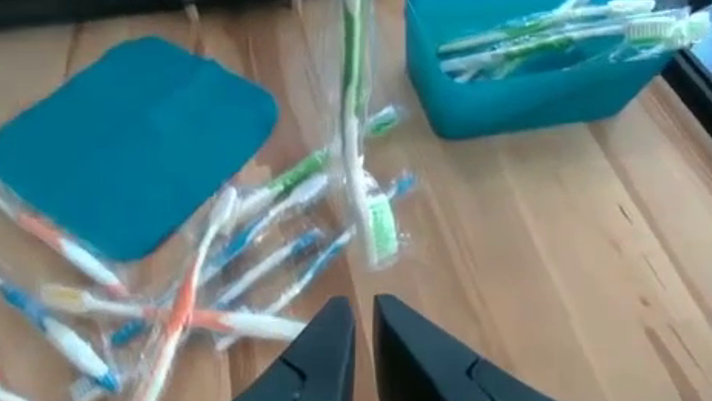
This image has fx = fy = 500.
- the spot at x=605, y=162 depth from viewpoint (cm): 41.3
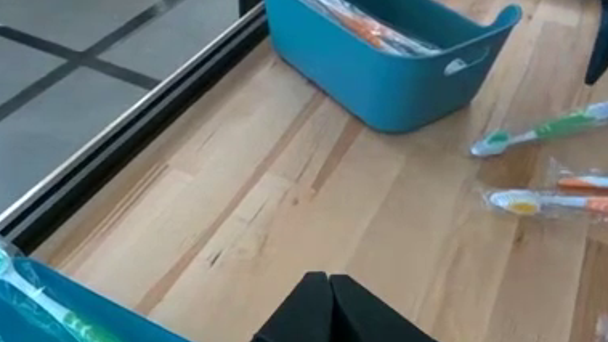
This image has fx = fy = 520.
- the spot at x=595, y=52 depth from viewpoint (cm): 42.5
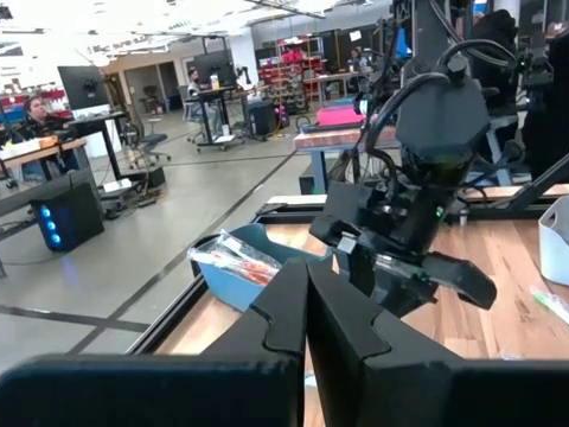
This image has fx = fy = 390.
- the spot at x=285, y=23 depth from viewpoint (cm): 533.4
